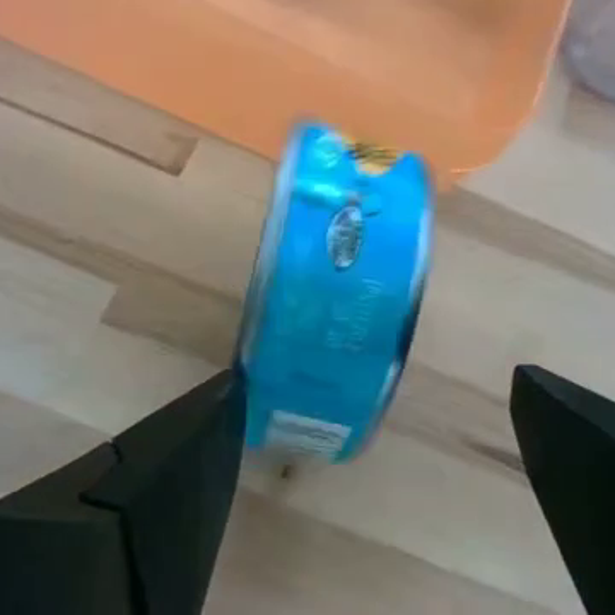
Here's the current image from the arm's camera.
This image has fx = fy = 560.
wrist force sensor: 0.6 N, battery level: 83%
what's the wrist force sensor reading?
the wrist force sensor reads 0.6 N.
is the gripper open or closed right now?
it's open, with a wide gap between the fingers.
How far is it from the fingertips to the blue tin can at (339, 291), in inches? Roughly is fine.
1 inch
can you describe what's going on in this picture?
a shiny blue can with a label is on a light wood-look floor or tabletop, between the two black fingers of a gripper. there's an orange plastic tray or bin along the top, and part of a greyish object in the top right corner. the picture is a bit blurry.
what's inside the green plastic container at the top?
the plastic container at the top is actually orange, not green, and i can't see anything in the part that's in view.
